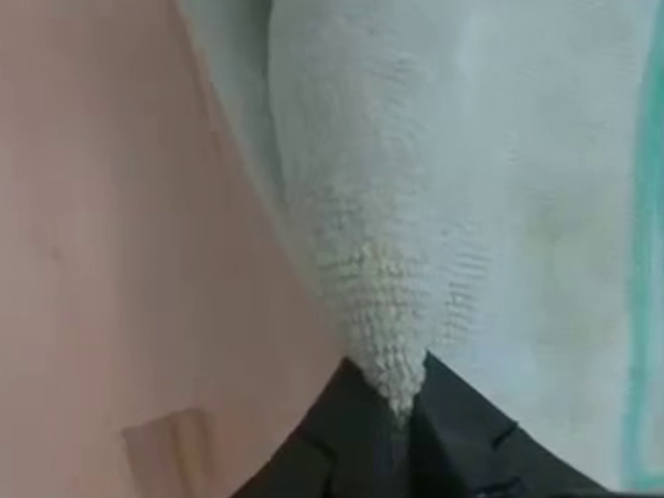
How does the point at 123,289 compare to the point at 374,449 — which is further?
the point at 123,289

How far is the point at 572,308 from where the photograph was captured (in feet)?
0.662

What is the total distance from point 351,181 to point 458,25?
0.044m

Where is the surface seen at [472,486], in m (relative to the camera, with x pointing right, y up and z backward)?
(0.013, -0.022, -0.061)

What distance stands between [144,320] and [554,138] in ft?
0.432

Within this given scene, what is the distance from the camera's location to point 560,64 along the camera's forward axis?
204 millimetres

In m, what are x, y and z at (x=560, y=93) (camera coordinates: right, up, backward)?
(0.070, 0.048, -0.204)

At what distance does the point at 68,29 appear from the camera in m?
0.172

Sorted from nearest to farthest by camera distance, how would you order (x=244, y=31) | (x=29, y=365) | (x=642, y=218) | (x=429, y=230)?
1. (x=429, y=230)
2. (x=244, y=31)
3. (x=29, y=365)
4. (x=642, y=218)

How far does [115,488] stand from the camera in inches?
6.52

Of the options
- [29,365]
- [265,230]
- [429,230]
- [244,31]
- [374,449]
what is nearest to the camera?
[374,449]

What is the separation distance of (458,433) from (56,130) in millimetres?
138

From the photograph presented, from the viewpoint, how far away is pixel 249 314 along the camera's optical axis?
0.589 feet

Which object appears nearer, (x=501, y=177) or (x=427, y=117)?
(x=427, y=117)

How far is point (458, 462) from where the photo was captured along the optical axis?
6.6 cm

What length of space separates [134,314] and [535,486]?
13.1 centimetres

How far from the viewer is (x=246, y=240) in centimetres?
18.1

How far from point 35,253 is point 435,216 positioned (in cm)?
10.7

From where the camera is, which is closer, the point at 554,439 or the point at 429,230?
the point at 429,230

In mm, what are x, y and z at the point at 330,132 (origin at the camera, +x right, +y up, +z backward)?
(0, 20, -111)

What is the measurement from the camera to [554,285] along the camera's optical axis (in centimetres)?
19.9

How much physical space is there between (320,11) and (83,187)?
0.284 feet

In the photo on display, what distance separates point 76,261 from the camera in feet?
0.550
